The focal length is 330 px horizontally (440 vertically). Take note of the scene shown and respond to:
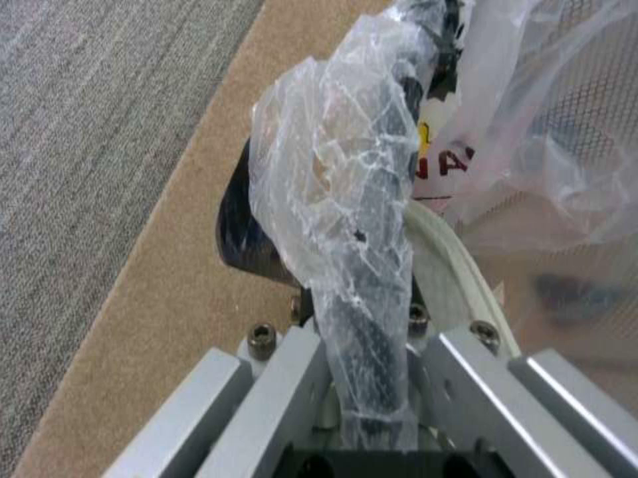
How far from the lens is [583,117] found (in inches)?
6.84

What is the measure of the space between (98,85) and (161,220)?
7.62 inches

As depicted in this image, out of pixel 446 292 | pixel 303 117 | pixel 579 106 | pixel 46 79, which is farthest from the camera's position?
pixel 46 79

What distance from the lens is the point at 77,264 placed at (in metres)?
0.402

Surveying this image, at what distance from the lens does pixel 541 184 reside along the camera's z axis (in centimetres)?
19.4

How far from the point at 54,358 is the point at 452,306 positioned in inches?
17.21

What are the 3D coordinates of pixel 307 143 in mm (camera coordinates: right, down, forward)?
(-4, -25, 111)

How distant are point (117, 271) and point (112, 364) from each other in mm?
88

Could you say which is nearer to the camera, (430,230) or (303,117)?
(303,117)

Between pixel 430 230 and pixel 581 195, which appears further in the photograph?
pixel 581 195

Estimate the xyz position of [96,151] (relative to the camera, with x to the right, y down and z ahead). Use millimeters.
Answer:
(-309, -93, 446)

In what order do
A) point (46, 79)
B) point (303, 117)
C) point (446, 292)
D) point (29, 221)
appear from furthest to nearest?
point (46, 79) → point (29, 221) → point (446, 292) → point (303, 117)

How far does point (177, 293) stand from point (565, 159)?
0.399 metres

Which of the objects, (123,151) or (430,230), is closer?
(430,230)

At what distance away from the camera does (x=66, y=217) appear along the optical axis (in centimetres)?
41.5

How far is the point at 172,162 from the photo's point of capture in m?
0.462

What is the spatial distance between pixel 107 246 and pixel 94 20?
286 millimetres

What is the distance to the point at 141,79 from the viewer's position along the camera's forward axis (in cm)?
48.9

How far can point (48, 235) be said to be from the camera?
0.405 meters

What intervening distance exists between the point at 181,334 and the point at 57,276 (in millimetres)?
162

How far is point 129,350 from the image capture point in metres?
0.381

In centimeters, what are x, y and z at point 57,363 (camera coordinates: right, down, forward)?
(-30.2, 10.5, 37.0)

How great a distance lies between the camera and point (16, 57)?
1.505ft
